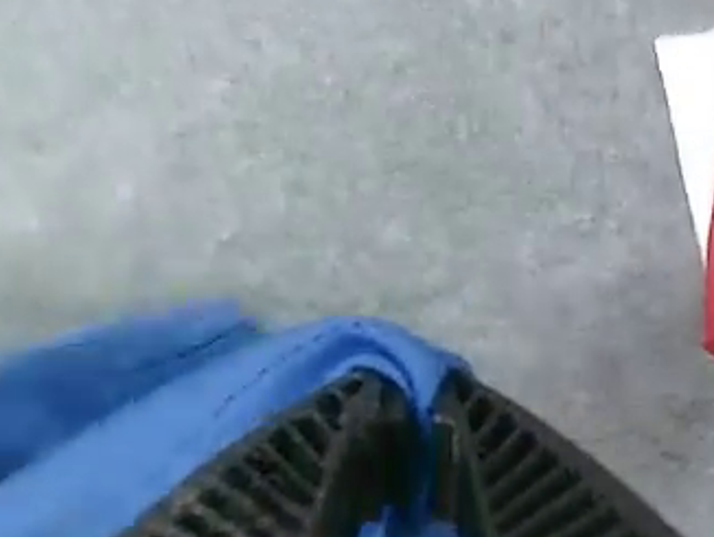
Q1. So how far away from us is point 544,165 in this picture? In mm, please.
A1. 357 mm

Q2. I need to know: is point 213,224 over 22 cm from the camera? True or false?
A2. true

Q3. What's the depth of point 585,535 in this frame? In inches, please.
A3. 3.8 in

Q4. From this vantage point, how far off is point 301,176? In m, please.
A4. 0.377 m

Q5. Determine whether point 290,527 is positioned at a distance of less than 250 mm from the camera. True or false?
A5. true

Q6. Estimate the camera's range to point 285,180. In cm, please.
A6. 37.8 cm

